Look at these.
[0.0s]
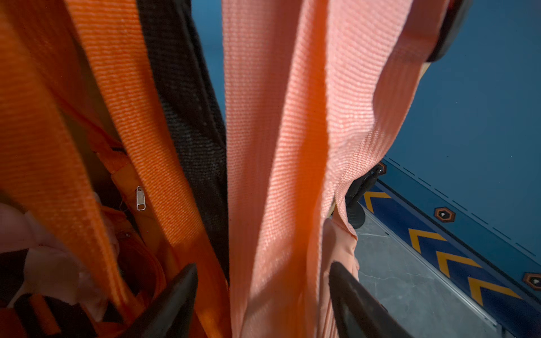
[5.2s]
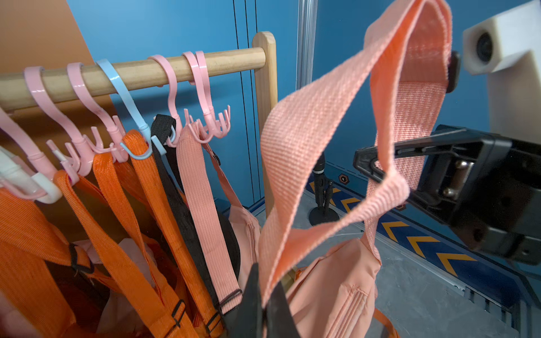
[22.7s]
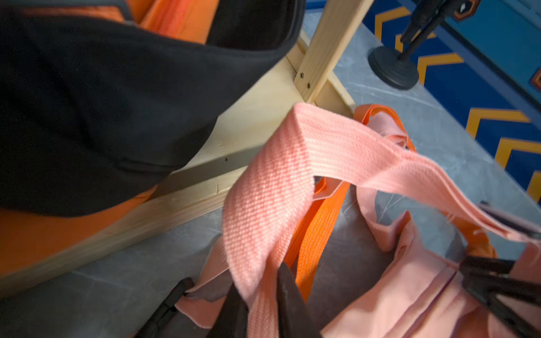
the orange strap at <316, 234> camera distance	20.1 cm.
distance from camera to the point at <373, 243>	24.2 cm.
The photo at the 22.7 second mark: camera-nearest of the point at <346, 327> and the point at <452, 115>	The point at <346, 327>.
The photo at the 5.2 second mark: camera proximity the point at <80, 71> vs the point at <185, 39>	The point at <80, 71>.
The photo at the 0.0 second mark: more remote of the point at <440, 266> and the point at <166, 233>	The point at <440, 266>.
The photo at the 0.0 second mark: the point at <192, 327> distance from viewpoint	8.1 cm.
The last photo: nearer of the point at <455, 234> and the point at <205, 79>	The point at <205, 79>.
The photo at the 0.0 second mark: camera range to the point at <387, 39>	6.3 cm.
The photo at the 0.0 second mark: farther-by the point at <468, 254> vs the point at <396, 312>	8.7 cm.
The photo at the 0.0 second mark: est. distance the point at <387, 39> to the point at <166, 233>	11.1 cm.
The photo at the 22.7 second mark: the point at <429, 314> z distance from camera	15.0 cm.
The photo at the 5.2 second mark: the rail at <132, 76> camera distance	20.8 cm.
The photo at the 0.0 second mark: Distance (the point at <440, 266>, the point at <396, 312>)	27.6 cm.
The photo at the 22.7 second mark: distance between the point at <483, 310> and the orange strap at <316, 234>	14.0 cm.
